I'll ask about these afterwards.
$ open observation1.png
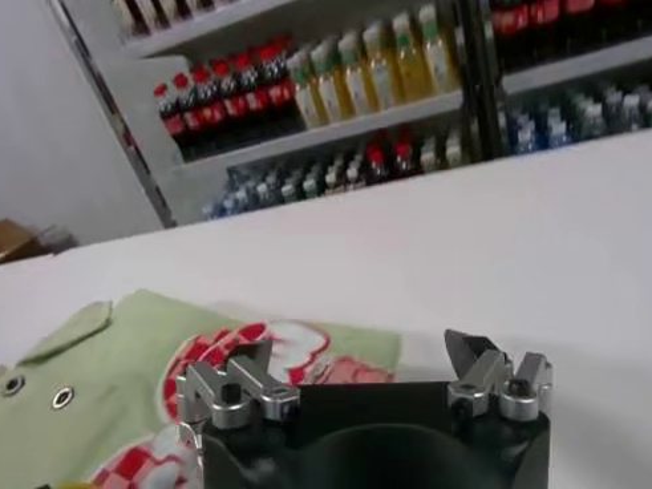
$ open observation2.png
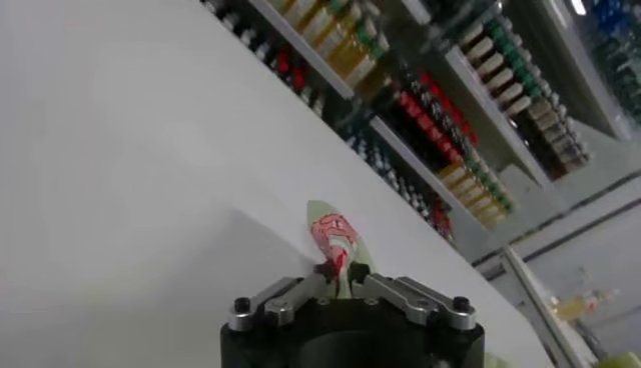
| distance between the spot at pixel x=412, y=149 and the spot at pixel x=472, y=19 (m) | 0.52 |
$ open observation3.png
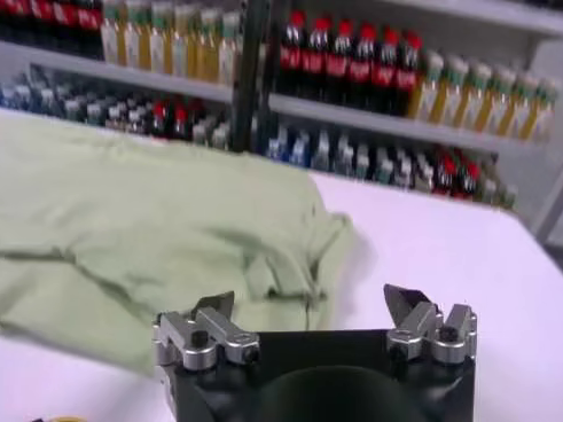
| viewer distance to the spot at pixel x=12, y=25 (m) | 1.22 |
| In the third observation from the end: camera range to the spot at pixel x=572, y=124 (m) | 1.11 |
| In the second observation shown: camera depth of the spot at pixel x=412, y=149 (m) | 1.37 |
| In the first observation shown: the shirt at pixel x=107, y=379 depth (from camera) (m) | 0.36 |
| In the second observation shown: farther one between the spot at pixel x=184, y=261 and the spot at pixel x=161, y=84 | spot at pixel x=161, y=84 |
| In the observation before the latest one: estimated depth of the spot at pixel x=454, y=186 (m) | 1.47 |
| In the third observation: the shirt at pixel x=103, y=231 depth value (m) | 0.34 |
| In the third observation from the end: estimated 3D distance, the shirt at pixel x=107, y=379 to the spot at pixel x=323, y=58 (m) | 1.02 |
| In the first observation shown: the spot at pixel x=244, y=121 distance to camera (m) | 1.29 |
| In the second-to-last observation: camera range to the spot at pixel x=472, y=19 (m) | 1.01 |
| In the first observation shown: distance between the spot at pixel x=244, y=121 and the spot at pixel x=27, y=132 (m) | 1.56 |
